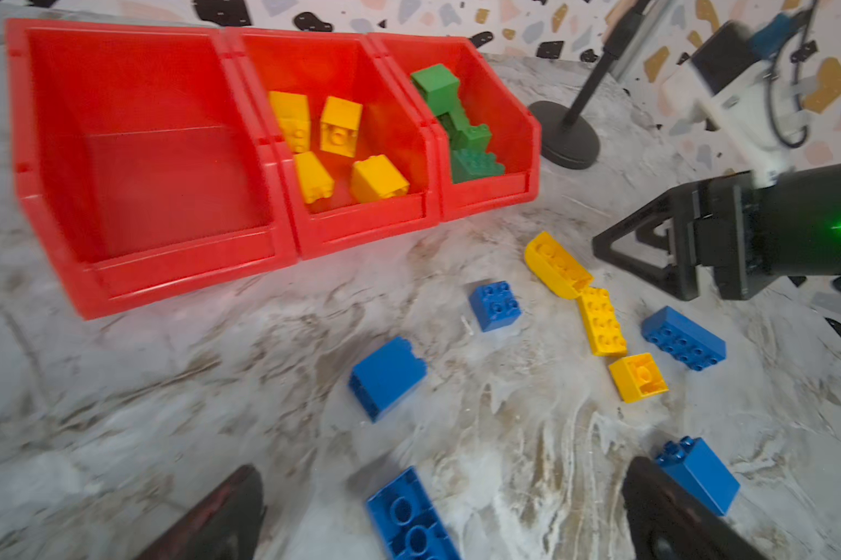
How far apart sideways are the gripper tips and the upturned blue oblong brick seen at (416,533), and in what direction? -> Left by 0.012 metres
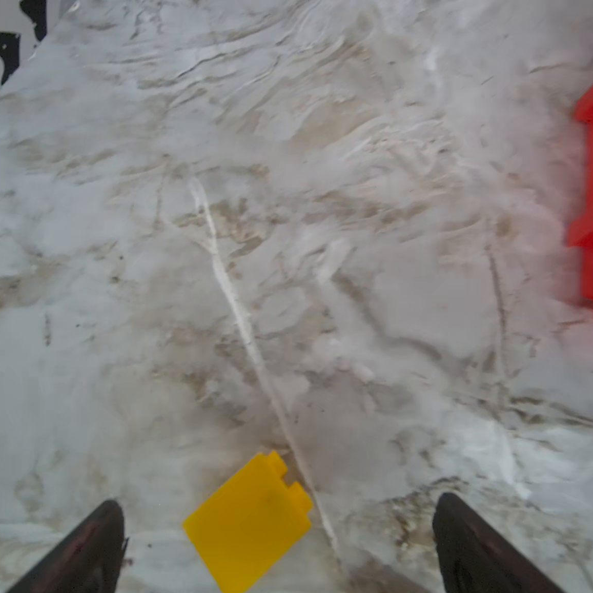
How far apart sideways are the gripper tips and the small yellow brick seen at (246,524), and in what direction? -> Left by 0.010 metres
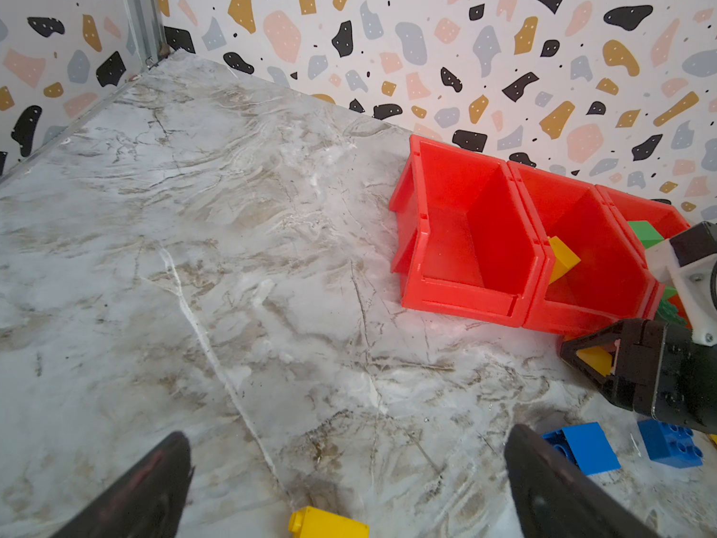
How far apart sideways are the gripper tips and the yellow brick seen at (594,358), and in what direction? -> Right by 0.247 metres
